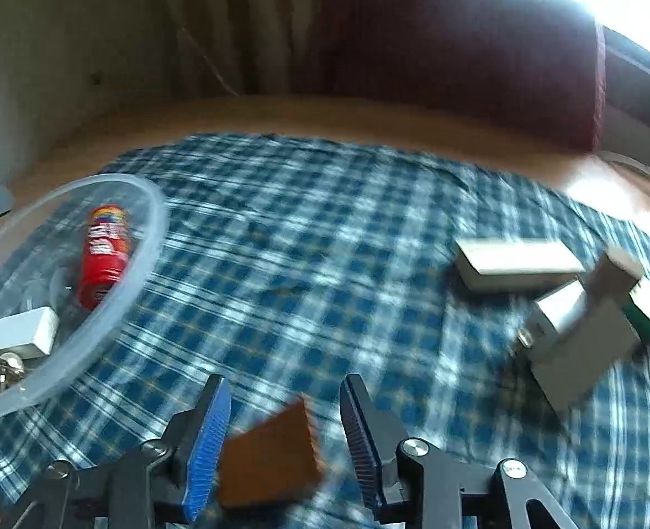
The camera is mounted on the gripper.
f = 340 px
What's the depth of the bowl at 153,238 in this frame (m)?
0.174 metres
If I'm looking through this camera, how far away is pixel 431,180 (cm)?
26.9 centimetres
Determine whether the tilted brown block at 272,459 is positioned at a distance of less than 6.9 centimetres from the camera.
no
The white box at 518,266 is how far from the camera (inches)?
6.9 inches
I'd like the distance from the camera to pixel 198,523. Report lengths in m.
0.100 metres
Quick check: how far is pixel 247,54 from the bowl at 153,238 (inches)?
24.8 inches
